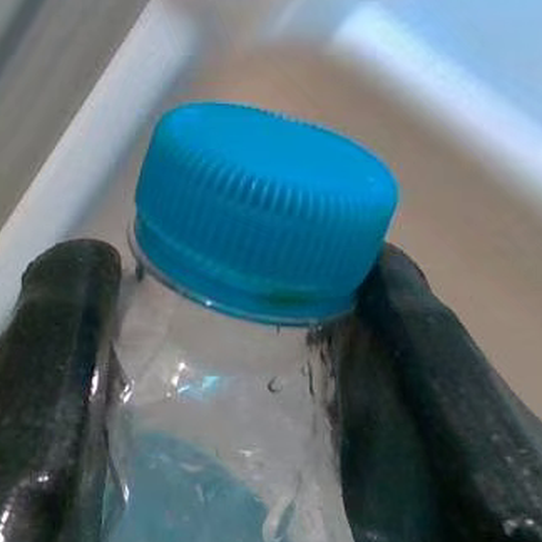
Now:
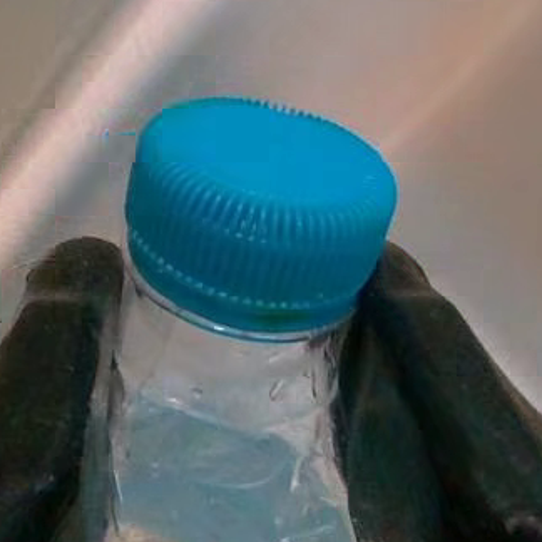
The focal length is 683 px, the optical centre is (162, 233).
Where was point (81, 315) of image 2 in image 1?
on the gripper
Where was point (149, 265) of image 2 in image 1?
on the gripper
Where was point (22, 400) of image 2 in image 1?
on the gripper
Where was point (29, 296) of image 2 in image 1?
on the gripper
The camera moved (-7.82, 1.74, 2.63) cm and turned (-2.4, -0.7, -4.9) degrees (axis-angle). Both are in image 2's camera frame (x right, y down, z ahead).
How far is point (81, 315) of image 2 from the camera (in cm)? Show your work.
In image 1: it moves with the camera, so can't triangulate
Depth ≈ 7.0 cm
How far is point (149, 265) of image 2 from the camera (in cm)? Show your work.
In image 1: it moves with the camera, so can't triangulate
Depth ≈ 7.5 cm
